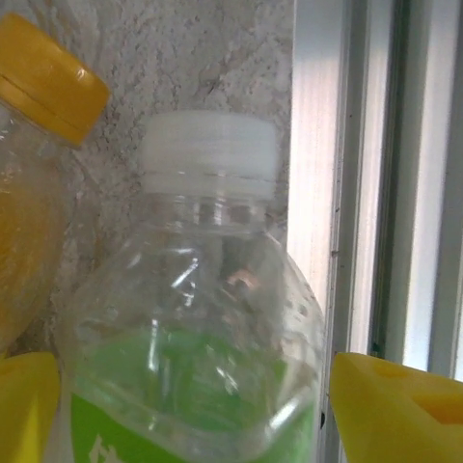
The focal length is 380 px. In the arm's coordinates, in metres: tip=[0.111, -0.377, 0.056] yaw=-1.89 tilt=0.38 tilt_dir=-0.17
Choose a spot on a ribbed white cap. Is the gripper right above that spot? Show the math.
Ribbed white cap: pixel (199, 153)
Where the gripper would land: (193, 374)
Gap right in the picture: about 0.001 m
Gap up in the picture: about 0.057 m
Picture right, in the arm's axes = (cos(yaw), sin(yaw)) = (cos(-1.89), sin(-1.89)) = (-0.314, -0.949)
Picture up, in the arm's axes = (-sin(yaw), cos(yaw)) = (0.949, -0.314)
Move = gap right * picture right + gap up * picture up = 0.001 * (-0.314, -0.949) + 0.057 * (0.949, -0.314) = (0.054, -0.019) m
New position = tip + move = (0.111, -0.377) + (0.054, -0.019) = (0.165, -0.396) m
Length of the move = sqrt(0.054^2 + (-0.019)^2) = 0.057 m
Lined up (within 0.02 m)? 0.057 >= 0.02, so no
